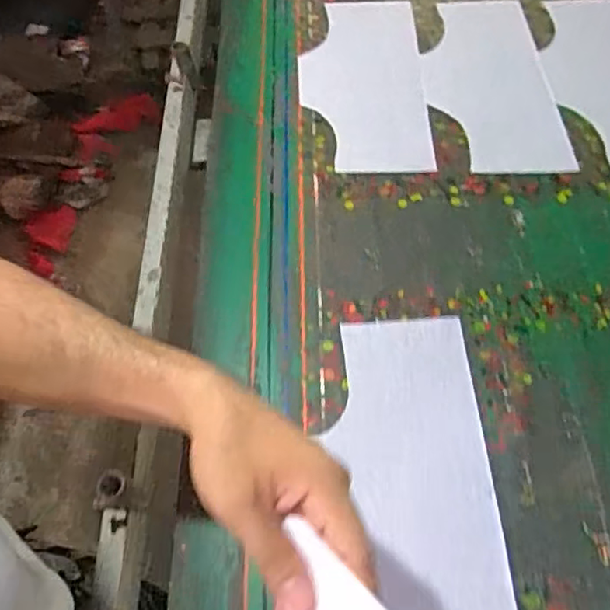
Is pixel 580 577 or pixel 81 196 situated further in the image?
pixel 81 196

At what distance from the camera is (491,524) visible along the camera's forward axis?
452 millimetres

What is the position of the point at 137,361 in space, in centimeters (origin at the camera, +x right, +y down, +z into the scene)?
(-10.3, 3.5, 36.6)

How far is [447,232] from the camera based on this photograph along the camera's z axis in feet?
1.967

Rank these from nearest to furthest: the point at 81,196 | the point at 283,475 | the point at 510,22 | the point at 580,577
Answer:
the point at 283,475 → the point at 580,577 → the point at 510,22 → the point at 81,196

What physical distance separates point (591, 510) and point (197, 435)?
32.3cm

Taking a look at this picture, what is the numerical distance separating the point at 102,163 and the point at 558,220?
1.633 meters

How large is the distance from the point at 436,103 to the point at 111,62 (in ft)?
5.799

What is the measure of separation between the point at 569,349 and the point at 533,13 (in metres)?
0.512

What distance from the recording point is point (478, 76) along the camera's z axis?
28.11 inches

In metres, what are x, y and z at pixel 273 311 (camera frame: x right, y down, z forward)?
(-0.031, 0.007, 0.570)

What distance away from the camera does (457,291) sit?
0.561 m

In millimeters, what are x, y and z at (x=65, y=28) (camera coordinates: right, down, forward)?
(-884, -1023, 2183)

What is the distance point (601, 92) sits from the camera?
89.5 centimetres

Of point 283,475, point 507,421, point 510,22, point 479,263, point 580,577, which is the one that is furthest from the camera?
point 510,22

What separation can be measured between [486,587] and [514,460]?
10.0 cm

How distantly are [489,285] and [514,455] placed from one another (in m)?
0.166

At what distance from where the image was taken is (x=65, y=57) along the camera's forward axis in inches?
85.64

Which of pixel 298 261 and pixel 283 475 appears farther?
pixel 298 261

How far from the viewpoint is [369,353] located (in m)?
0.528

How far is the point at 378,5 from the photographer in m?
0.796

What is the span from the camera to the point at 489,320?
1.807 feet

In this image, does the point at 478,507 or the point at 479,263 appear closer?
the point at 478,507
